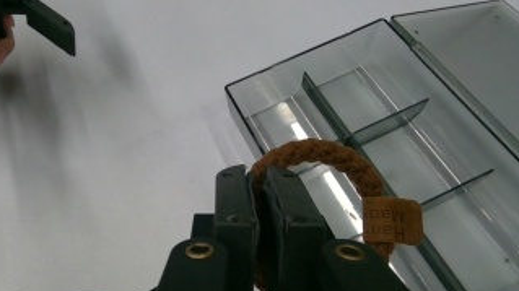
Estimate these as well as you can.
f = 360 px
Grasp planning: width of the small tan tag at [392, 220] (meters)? Something like 0.014 m.
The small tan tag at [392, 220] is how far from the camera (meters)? That's 0.086 m.
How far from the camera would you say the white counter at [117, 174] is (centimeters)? The white counter at [117, 174] sits about 27.2 cm away.
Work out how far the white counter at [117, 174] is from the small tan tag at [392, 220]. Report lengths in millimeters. Close to 221 mm.
